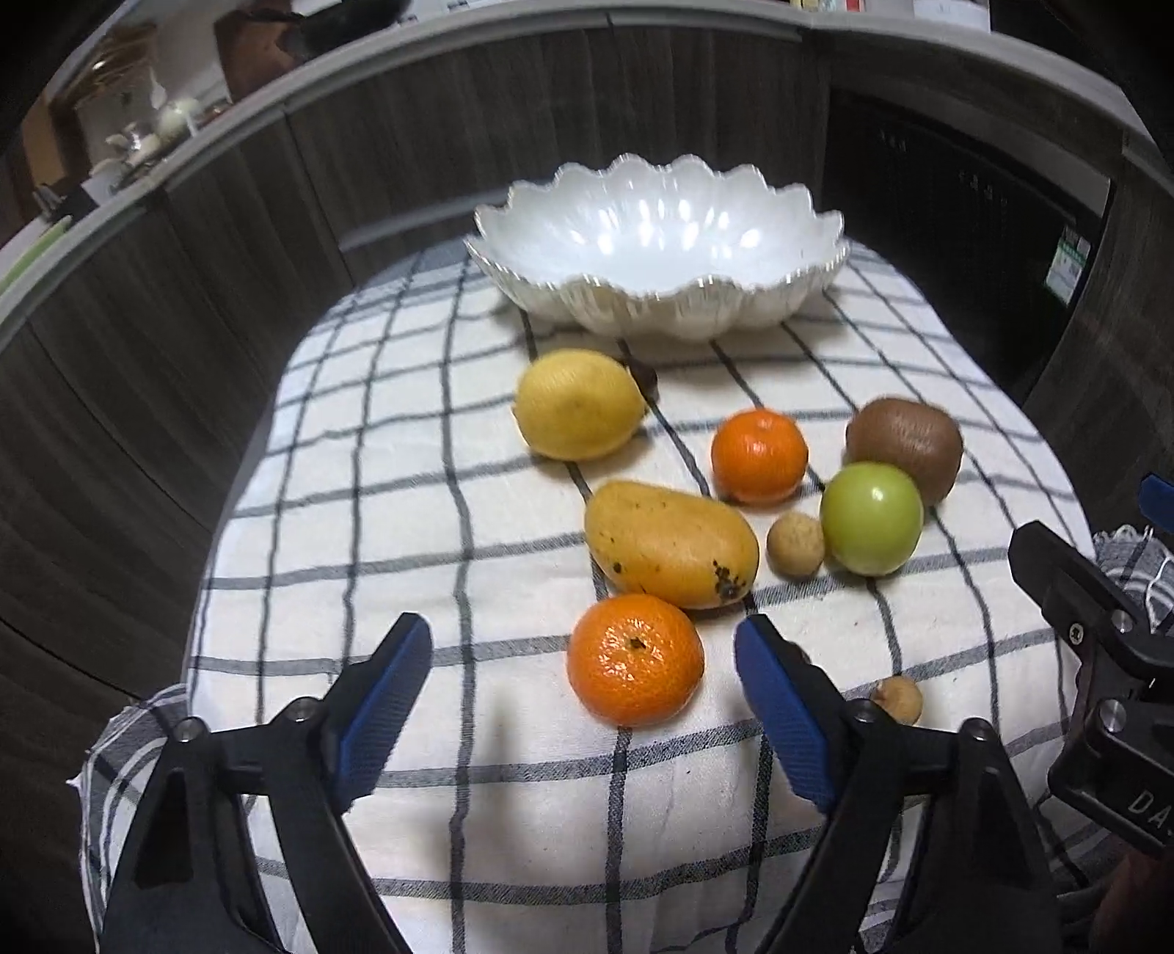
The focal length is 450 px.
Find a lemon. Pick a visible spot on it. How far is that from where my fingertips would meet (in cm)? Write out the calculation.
Where the fingertips would meet: pixel (581, 617), depth ≈ 13.1 cm
Lemon: pixel (577, 402), depth ≈ 19.8 cm
Ahead = object depth - fingertip depth = 19.8 - 13.1 = 6.7 cm
Right of the fingertips ≈ -0.2 cm
Down from the fingertips ≈ -7.8 cm
Distance = √(ahead² + right² + down²) = √(6.7² + (-0.2)² + (-7.8)²) = 10.3 cm
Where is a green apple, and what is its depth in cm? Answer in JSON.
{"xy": [870, 511], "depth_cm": 15.3}
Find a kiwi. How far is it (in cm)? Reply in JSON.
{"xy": [919, 439], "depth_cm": 16.3}
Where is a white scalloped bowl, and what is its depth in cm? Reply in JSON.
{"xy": [687, 249], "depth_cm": 35.3}
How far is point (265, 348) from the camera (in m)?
0.869
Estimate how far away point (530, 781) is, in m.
0.146
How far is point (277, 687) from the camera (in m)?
0.174
